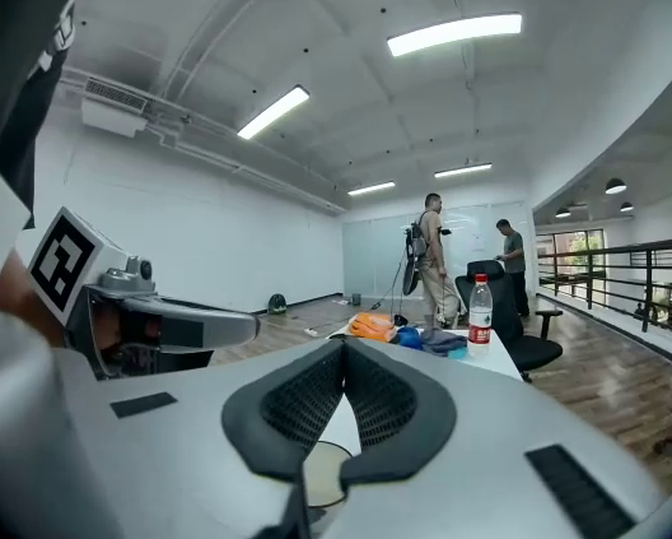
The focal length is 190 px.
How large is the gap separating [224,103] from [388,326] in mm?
4006

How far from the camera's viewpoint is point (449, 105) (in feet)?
7.951

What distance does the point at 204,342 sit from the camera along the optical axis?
0.402 feet

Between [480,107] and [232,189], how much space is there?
16.947 ft

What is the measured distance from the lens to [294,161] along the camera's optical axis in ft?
11.751

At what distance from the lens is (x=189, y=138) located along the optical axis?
217.2cm

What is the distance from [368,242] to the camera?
583.2cm

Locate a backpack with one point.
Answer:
(418, 240)

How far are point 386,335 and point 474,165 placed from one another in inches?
169.06

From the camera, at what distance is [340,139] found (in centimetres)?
377.0

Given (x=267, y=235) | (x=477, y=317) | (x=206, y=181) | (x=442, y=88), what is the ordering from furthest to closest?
(x=267, y=235) > (x=206, y=181) > (x=442, y=88) > (x=477, y=317)

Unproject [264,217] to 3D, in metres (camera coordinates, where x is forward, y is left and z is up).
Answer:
(4.147, 1.652, 1.162)

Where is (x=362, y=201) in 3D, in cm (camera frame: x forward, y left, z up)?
(597.2, -84.8, 219.8)

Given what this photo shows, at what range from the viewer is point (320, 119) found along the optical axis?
3.059 m

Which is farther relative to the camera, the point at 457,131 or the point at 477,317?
the point at 457,131

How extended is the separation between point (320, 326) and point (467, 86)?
4.791 metres

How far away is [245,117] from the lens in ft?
9.067

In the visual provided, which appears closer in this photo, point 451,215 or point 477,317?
point 477,317
